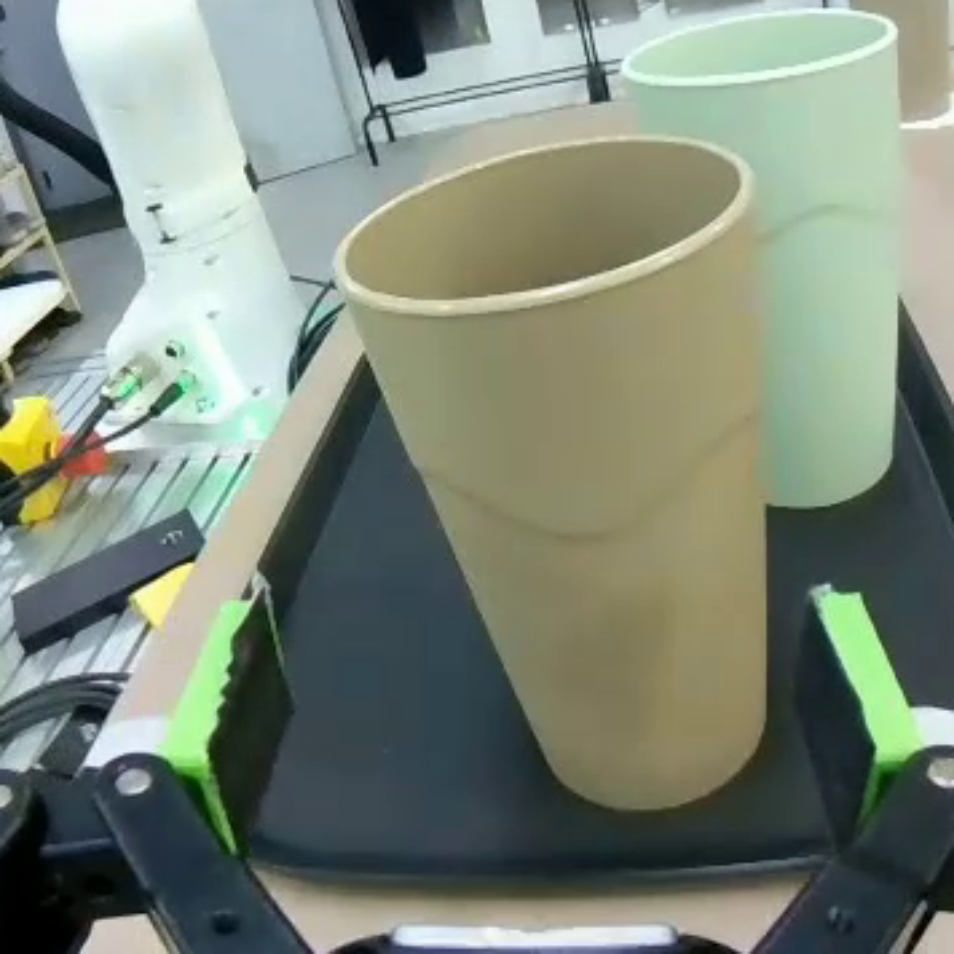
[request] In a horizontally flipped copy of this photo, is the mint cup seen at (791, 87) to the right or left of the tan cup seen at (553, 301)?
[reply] left
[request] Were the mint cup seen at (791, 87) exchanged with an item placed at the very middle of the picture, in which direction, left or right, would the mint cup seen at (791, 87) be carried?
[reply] left
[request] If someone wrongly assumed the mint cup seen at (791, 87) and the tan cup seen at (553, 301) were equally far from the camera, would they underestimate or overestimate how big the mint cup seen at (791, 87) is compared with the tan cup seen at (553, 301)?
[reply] underestimate
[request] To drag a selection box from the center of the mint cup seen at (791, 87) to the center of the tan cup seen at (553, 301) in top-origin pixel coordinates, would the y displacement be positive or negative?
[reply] positive
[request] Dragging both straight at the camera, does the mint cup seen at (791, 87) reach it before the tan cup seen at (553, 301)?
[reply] no
